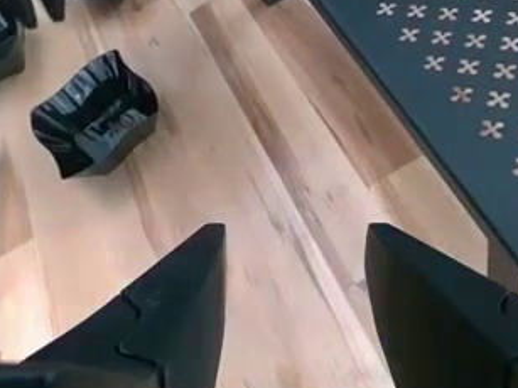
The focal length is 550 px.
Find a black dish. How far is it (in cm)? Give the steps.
Location: (93, 122)
Edges: (53, 155), (144, 80)
Apparent size = sqrt((144 - 53)^2 + (155 - 80)^2) = 118 px
Actual size: about 8.7 cm
Distance = focal length * actual size / apparent size = 550 * 8.7 / 118 = 40.6 cm
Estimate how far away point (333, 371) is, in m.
0.292
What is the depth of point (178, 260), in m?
0.087
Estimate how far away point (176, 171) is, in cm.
39.3
